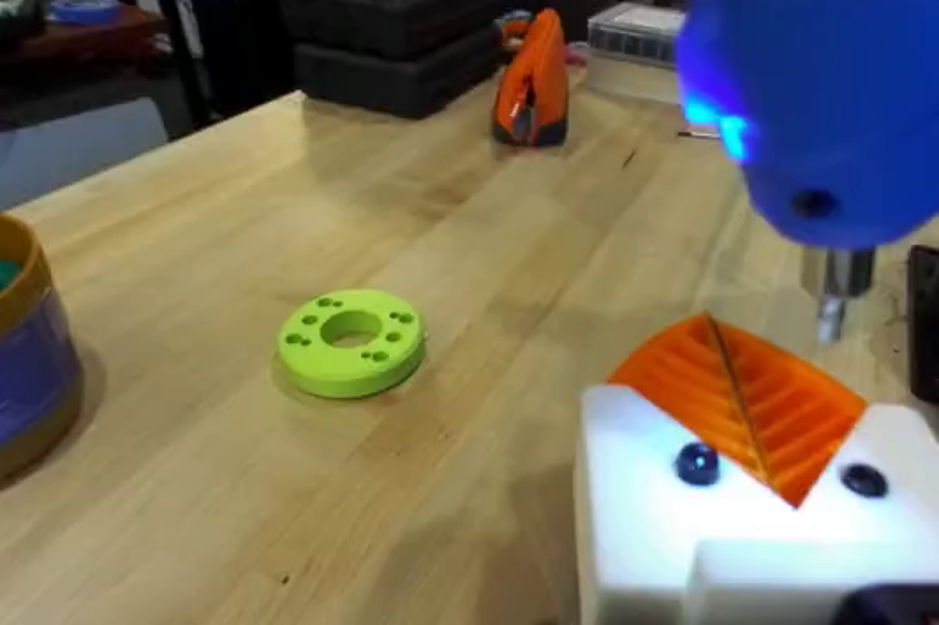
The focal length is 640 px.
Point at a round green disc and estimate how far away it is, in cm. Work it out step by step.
Pixel: (353, 335)
Edge pixels: (277, 343), (423, 343)
Span in the image = 423 - 277 = 146 px
Actual span: about 8.8 cm
Depth = focal length * actual span / span in the image = 640 * 8.8 / 146 = 38.6 cm
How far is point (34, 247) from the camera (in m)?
0.32
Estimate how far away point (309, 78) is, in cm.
74.6
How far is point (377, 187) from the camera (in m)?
0.60
